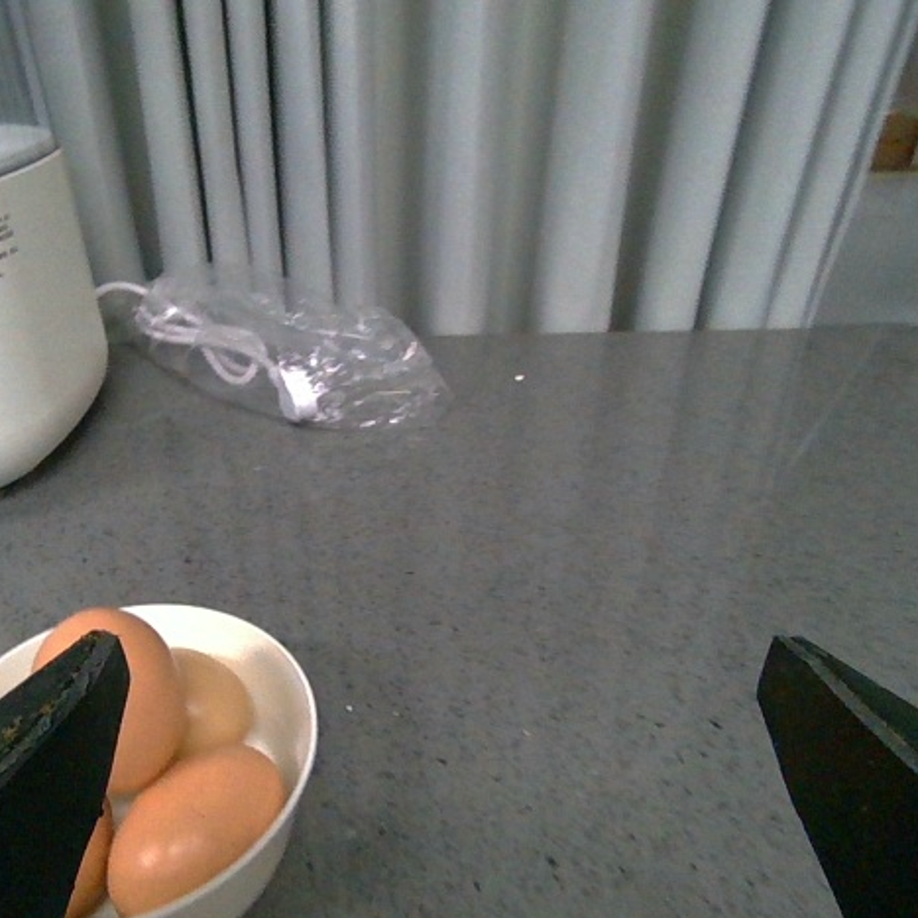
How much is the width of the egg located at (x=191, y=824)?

3.2cm.

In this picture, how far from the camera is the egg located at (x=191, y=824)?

21.4cm.

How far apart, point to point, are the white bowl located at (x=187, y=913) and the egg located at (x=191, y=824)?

2.3cm.

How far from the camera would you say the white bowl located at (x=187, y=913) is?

19.6cm.

